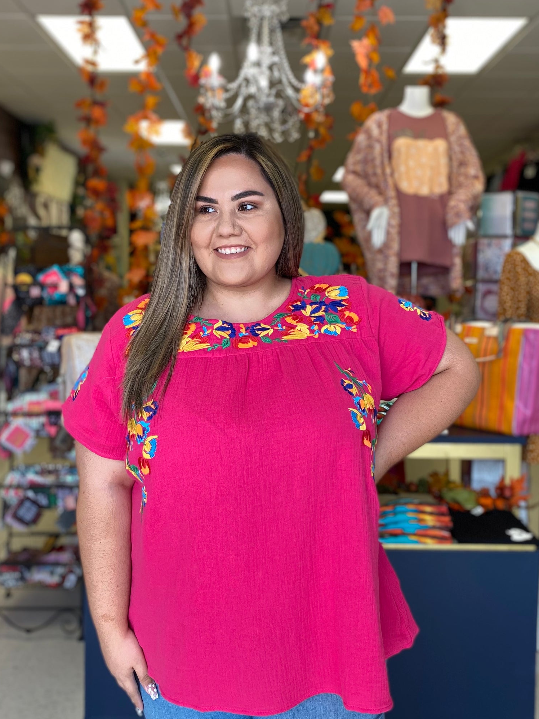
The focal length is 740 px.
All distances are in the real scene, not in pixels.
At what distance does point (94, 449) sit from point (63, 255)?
2227mm

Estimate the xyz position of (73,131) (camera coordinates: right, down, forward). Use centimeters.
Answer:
(-214, -248, 791)

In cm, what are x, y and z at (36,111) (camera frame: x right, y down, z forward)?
(-226, -240, 701)

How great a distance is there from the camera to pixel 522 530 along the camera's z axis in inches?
92.2

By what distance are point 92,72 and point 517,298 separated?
2.54 metres

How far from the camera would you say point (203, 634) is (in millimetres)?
1154

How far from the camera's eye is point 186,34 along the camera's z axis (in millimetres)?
3645

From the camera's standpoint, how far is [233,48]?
17.4ft

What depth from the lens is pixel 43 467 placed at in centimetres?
285

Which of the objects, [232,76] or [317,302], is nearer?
[317,302]

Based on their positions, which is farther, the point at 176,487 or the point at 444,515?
the point at 444,515

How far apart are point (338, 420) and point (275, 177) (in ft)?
1.50

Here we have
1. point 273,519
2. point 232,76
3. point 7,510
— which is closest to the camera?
point 273,519

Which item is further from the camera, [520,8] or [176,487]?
[520,8]

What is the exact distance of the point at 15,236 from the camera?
4.55m

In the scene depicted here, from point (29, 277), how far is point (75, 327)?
0.96 feet

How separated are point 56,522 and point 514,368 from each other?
1.98 meters

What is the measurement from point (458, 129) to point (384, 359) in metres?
2.38

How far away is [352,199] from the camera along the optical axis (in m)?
3.39

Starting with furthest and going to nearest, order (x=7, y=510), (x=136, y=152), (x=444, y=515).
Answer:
(x=136, y=152) → (x=7, y=510) → (x=444, y=515)

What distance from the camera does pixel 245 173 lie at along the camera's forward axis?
1.28m

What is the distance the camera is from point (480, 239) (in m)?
4.05

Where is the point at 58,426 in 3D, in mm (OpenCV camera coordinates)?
(-800, 251, 2808)
